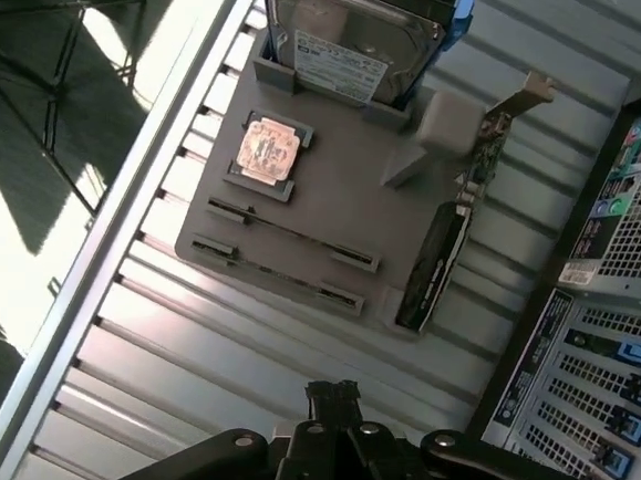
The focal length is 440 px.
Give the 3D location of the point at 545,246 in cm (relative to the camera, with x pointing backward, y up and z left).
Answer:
(-38.1, -0.5, -19.5)

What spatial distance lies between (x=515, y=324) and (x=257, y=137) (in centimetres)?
26.9

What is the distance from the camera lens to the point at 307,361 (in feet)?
1.203

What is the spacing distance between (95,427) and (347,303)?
238mm

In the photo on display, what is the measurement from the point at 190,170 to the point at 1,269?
112.0 centimetres

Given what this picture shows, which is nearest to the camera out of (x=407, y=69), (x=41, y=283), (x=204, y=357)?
(x=407, y=69)

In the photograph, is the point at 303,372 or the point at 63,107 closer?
the point at 303,372

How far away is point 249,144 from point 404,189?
0.133 meters

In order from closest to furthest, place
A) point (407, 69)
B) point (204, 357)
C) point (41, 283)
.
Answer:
point (407, 69) < point (204, 357) < point (41, 283)

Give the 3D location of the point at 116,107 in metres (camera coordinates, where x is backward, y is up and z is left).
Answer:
(-1.183, 0.366, 0.563)

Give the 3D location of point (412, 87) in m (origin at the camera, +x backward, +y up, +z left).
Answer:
(-0.303, 0.105, -0.063)

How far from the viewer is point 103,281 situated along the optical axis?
0.362 metres

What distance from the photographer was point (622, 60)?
387mm

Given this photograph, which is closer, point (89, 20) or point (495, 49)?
point (495, 49)

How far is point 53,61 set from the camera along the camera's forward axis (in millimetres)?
1156

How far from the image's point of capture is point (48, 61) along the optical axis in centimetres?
115.6

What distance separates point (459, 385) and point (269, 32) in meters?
0.318

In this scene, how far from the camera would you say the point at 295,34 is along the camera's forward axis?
275 millimetres

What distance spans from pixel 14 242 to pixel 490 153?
1.295m

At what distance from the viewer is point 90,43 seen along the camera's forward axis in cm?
118.6

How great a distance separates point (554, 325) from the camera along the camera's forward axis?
36.1cm

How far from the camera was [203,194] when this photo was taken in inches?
14.17

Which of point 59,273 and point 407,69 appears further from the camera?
point 59,273
